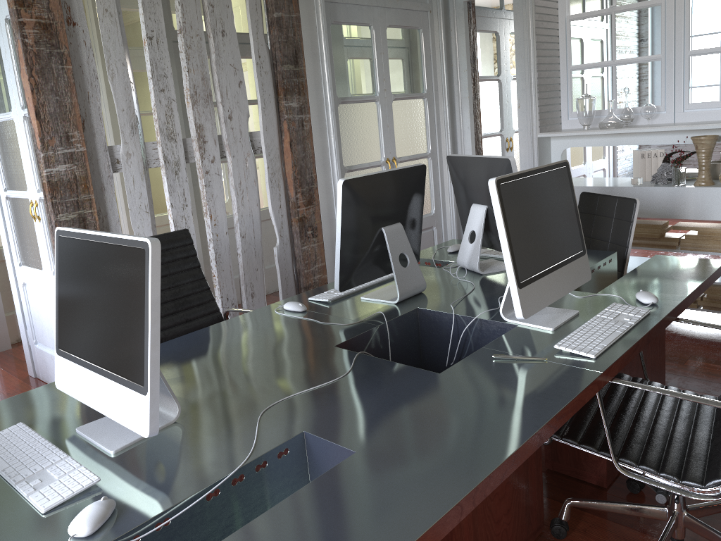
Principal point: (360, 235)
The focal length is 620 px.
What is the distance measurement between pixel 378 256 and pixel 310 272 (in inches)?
50.2

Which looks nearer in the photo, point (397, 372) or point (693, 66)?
point (397, 372)

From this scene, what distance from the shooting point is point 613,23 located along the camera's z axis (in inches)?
157

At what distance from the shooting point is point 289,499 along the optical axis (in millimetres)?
1167

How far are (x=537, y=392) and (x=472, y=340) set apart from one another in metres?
0.60

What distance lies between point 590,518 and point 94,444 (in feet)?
5.39

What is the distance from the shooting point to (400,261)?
247 cm

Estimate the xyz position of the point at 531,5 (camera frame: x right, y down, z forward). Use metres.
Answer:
(1.09, -1.47, 3.97)

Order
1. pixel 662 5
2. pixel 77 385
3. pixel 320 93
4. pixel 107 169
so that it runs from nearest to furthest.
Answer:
1. pixel 77 385
2. pixel 107 169
3. pixel 320 93
4. pixel 662 5

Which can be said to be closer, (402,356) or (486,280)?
(402,356)

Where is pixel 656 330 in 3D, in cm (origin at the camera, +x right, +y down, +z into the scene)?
(89, 28, 187)

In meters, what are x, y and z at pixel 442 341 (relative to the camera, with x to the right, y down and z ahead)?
(0.29, 0.37, 2.19)

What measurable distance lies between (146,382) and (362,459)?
0.48m

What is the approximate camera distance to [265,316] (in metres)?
2.29

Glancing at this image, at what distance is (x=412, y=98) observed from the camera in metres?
4.24

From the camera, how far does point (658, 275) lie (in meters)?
2.36

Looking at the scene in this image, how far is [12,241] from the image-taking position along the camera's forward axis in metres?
3.71

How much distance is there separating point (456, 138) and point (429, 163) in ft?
1.03

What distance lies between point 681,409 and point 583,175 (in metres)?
4.72

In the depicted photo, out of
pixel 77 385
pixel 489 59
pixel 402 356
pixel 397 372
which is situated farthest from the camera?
pixel 489 59

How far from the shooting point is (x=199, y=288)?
2634 mm

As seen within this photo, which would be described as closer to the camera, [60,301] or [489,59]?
[60,301]

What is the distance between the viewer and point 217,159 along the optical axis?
3106mm
